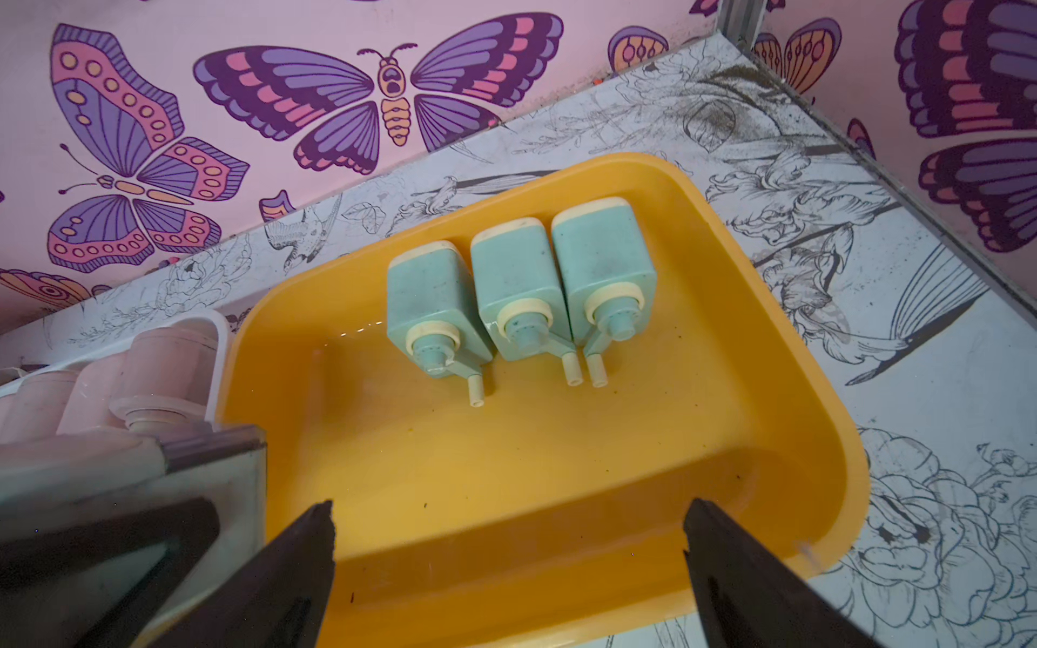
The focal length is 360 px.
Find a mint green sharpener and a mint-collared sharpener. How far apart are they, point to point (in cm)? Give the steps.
Mint green sharpener: pixel (520, 295), depth ≈ 22.0 cm
Mint-collared sharpener: pixel (606, 266), depth ≈ 21.4 cm
Offset in the image plane ≈ 5.3 cm
Depth offset = 22.0 - 21.4 = 0.6 cm
Total distance = √(offset in the image plane² + depth offset²) = √(5.3² + 0.6²) = 5.3 cm
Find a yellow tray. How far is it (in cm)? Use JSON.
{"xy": [509, 511], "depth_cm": 24.4}
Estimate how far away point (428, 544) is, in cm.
24.8
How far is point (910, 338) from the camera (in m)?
0.230
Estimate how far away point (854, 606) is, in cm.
18.6
